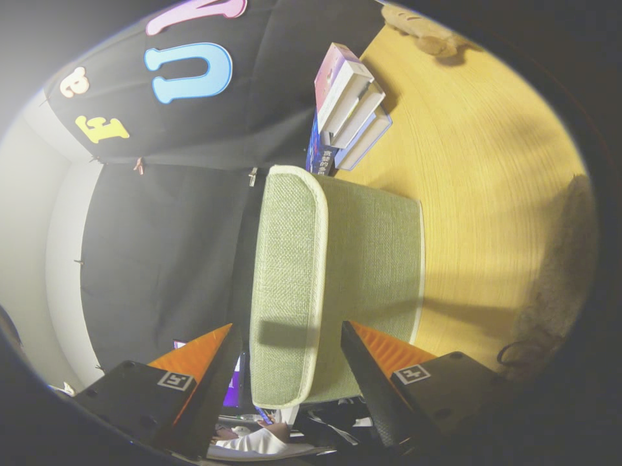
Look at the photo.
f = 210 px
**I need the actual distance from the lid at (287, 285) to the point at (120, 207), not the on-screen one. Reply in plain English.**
About 1.435 m, straight-line.

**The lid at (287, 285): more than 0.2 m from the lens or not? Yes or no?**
no

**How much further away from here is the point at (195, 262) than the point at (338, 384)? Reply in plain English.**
The point at (195, 262) sits 0.789 m further back.

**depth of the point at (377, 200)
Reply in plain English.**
About 0.219 m from the camera.

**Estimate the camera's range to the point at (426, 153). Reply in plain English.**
Estimated at 0.225 m.

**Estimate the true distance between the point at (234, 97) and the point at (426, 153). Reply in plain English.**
~0.704 m

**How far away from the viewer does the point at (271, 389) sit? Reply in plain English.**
The camera is 0.143 m from the point at (271, 389).

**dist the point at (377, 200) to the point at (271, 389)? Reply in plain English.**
Somewhere around 0.245 m.

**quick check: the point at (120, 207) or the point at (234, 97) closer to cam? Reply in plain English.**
The point at (234, 97).

